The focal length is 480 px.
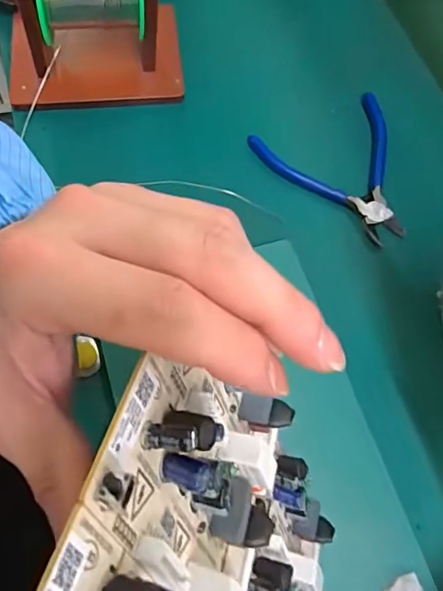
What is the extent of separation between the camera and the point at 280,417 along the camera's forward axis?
207mm

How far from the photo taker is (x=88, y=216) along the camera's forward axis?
0.436ft

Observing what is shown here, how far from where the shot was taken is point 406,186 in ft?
1.40

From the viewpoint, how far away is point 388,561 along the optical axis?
1.037ft

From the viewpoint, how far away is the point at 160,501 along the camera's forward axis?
14.6 cm

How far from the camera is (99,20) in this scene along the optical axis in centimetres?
31.1

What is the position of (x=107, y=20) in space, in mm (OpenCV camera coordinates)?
(-84, -201, 311)

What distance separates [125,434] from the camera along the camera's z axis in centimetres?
12.7

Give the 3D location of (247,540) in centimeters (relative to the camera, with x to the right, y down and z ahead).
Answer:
(0.5, 7.7, 17.9)

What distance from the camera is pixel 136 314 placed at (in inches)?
4.89

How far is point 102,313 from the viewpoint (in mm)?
123
